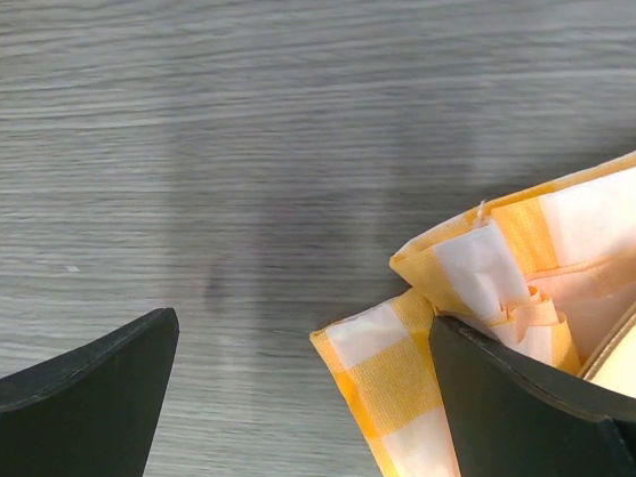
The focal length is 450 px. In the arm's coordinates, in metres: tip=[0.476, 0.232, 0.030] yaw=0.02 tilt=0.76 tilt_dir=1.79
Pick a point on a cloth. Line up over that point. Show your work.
Cloth: at (540, 267)
Spot straight below the gripper: (308, 319)
Gap right in the image ≈ 0.071 m
Gap up in the image ≈ 0.023 m
Image right, in the arm's axes = (cos(yaw), sin(yaw)) = (cos(0.02), sin(0.02)) = (1.000, 0.020)
Image up, in the arm's axes = (-sin(yaw), cos(yaw)) = (-0.020, 1.000)
Move = gap right × image right + gap up × image up = 0.071 × (1.000, 0.020) + 0.023 × (-0.020, 1.000) = (0.071, 0.024) m
New position = tip + move = (0.476, 0.232) + (0.071, 0.024) = (0.547, 0.256) m
Length of the move = √(0.071² + 0.024²) = 0.075 m
Lined up before moving (within 0.02 m)? 0.075 ≥ 0.02, so no
